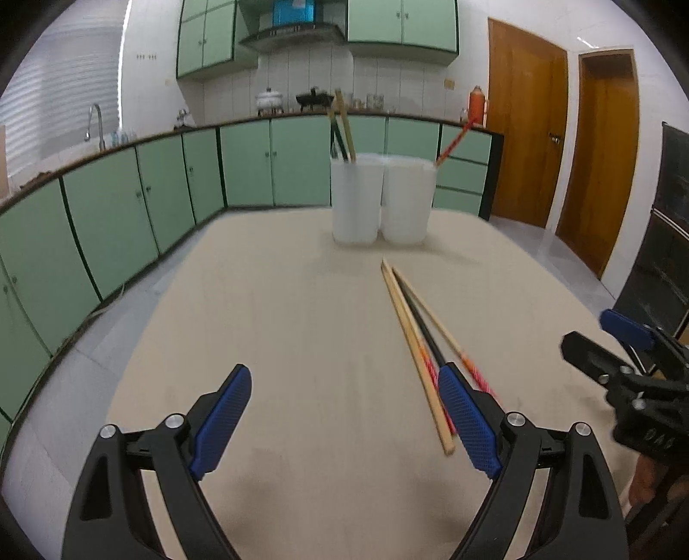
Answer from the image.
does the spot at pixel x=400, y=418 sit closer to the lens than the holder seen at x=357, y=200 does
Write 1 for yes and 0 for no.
1
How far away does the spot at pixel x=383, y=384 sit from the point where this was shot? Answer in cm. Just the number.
19.0
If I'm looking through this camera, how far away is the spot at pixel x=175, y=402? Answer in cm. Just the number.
16.3
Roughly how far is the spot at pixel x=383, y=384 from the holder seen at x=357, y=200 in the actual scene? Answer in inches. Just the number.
9.6
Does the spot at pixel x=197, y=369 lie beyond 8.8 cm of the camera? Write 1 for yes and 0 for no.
1
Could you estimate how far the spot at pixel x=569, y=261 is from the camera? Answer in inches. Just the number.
60.7
